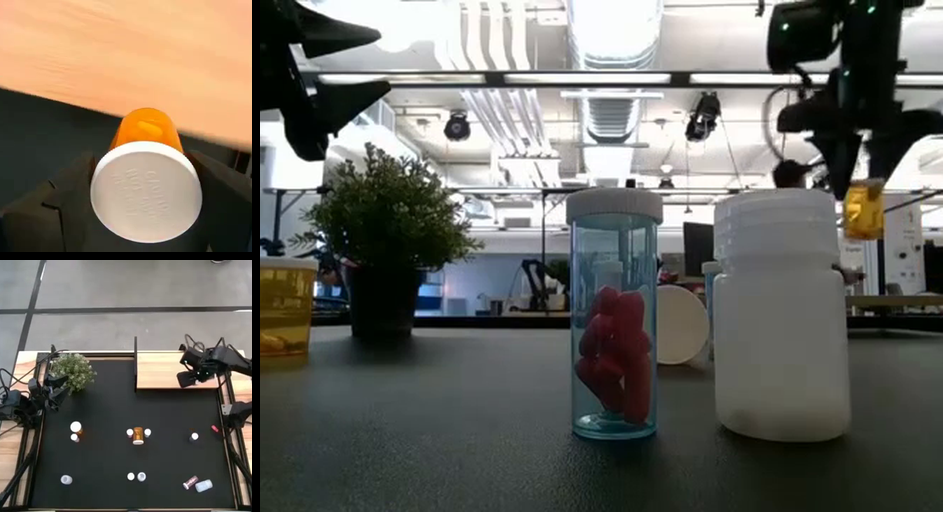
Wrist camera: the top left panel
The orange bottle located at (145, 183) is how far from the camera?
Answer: 8.7 centimeters.
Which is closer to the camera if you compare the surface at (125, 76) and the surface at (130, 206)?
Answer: The surface at (130, 206).
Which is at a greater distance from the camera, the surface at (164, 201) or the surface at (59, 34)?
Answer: The surface at (59, 34).
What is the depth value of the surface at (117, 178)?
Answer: 8.7 centimeters.
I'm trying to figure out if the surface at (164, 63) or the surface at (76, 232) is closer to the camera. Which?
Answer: The surface at (76, 232).
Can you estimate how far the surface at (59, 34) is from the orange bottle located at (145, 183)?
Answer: 16.8 centimeters.
